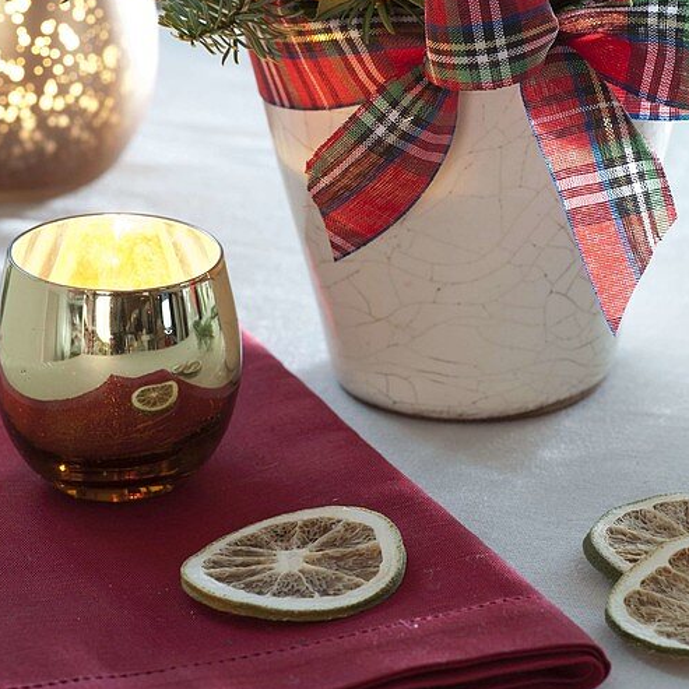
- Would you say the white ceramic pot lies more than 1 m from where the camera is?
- No
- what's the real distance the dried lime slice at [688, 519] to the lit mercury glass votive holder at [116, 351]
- ~0.158 m
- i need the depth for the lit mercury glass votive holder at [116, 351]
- ~0.713 m
